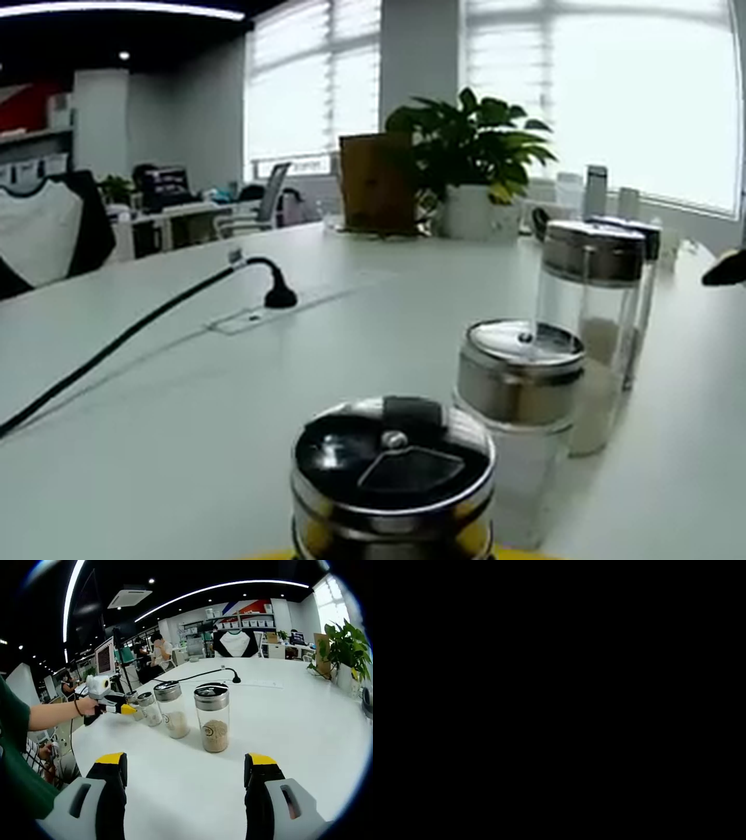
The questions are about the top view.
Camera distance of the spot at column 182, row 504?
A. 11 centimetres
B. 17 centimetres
B.
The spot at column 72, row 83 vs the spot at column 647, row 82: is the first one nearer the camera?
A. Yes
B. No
B.
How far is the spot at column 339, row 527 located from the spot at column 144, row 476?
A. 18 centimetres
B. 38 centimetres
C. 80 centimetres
A.
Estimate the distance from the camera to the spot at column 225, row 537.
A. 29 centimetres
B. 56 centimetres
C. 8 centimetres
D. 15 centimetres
D.
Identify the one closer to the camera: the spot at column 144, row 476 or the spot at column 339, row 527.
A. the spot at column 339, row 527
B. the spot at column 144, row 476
A.
